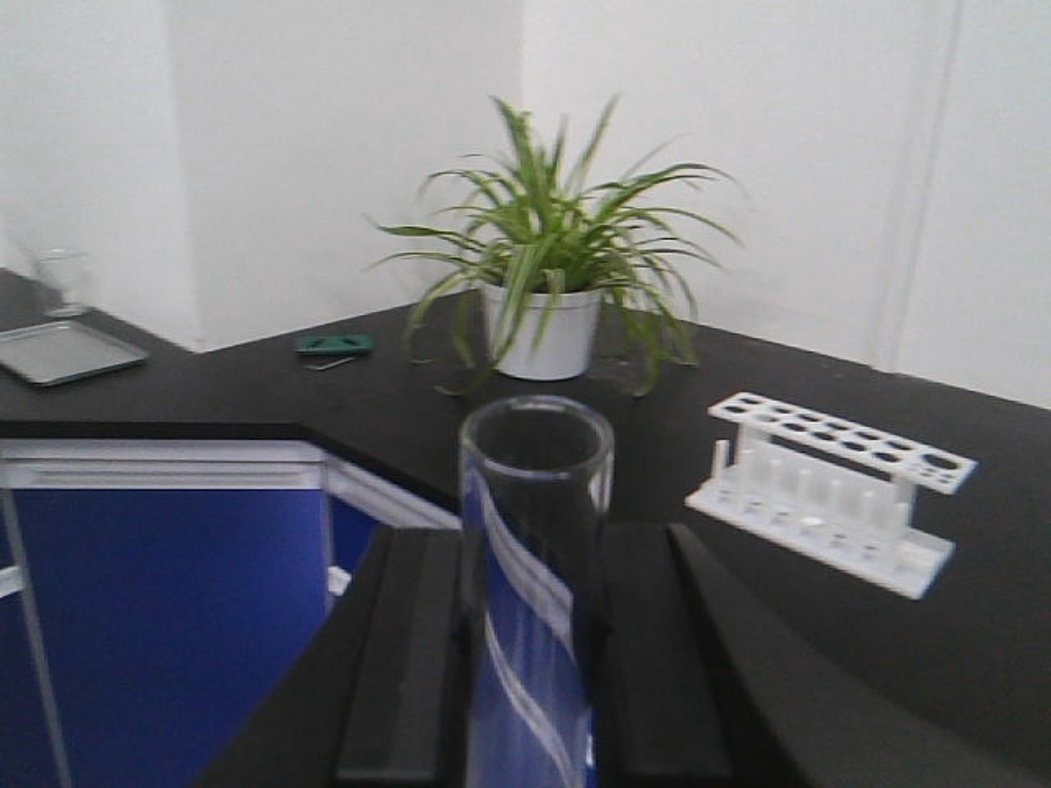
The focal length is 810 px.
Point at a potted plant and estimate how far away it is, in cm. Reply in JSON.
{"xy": [552, 247], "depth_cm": 104.0}
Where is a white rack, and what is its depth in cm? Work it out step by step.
Position in the image: (823, 509)
Edge pixels: (805, 553), (850, 422)
Apparent size = √((850 - 805)² + (553 - 422)²) = 139 px
Actual size ≈ 13.0 cm
Distance from the camera = focal length · actual size / apparent size = 810 · 13.0 / 139 = 75.8 cm
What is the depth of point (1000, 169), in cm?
107.6
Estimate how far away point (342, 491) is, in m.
0.995
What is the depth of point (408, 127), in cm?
133.9
